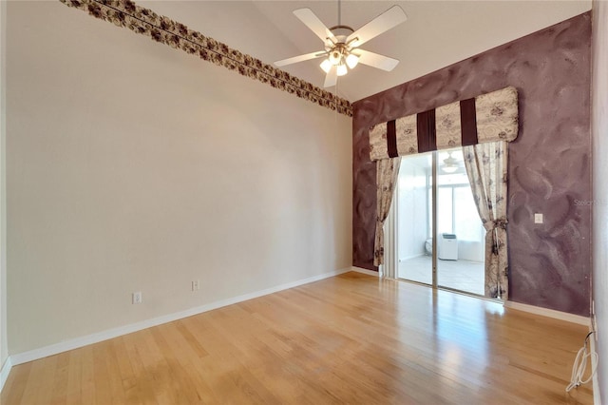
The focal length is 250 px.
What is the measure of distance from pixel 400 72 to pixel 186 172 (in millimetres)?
3587

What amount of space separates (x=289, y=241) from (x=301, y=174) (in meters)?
1.17

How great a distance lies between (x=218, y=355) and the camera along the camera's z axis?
7.35ft

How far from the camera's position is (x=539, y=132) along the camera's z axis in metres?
2.97

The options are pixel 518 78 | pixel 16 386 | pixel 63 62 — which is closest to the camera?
pixel 16 386

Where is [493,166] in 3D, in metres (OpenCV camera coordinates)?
(2.54, -0.48, 3.32)

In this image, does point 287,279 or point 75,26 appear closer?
point 75,26

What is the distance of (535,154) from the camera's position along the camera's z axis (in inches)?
118

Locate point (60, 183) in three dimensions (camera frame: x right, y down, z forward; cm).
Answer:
(-228, -18, 232)

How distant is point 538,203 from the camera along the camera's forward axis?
9.80 ft

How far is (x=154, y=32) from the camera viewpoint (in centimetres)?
286

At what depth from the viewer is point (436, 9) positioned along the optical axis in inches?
120

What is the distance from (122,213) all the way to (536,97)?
4.93 metres

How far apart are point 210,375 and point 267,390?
506mm

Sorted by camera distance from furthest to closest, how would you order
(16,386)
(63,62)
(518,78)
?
(518,78) > (63,62) > (16,386)

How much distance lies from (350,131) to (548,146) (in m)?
3.01

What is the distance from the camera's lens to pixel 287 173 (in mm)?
4082

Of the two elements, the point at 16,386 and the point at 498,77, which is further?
the point at 498,77

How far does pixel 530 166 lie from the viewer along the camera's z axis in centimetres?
304

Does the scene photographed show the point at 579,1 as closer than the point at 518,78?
Yes

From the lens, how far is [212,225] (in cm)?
326

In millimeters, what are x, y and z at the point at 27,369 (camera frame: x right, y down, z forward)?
(-2319, 1396, 2074)

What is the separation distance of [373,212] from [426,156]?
1.33m
